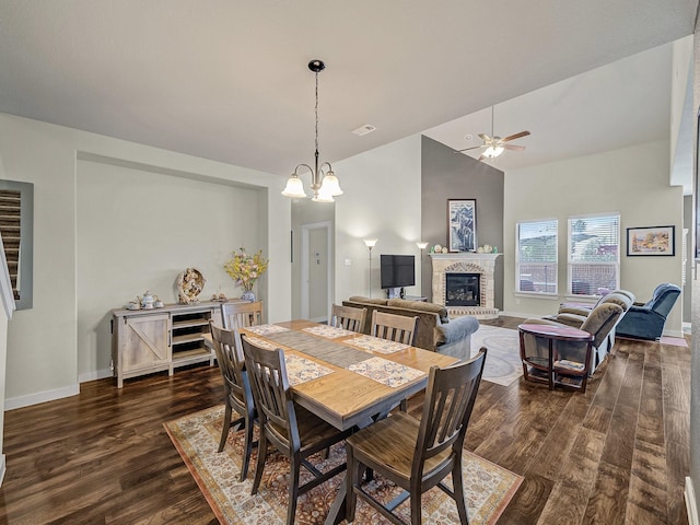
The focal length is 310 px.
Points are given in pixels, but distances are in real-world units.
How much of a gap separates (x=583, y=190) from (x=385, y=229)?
412 cm

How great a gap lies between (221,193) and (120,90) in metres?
2.19

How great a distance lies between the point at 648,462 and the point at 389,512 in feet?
6.51

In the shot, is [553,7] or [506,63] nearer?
[553,7]

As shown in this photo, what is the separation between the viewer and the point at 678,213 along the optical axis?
545 cm

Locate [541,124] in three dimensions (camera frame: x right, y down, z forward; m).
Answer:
(3.56, -2.57, 5.82)

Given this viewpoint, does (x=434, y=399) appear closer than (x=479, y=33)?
Yes

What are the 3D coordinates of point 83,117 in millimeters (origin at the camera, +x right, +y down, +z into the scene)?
(-2476, -1347, 2914)

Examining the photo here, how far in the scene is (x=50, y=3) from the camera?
64.1 inches

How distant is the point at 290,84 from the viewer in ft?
7.79

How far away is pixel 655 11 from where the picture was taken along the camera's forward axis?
162 cm

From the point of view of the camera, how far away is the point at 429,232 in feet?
25.2

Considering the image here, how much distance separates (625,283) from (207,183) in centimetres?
761

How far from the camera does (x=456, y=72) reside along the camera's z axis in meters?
2.19

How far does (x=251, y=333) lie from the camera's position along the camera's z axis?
8.76 ft

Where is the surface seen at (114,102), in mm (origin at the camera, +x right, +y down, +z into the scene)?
(-1977, -1344, 2629)

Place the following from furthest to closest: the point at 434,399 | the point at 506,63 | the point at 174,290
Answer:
the point at 174,290 > the point at 506,63 > the point at 434,399

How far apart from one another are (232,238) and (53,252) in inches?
79.5

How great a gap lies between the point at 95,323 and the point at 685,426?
5.83 metres

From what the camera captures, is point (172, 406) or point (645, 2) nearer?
point (645, 2)

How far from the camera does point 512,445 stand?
2.34m

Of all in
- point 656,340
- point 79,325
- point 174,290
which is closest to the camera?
point 79,325

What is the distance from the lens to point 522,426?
262 centimetres
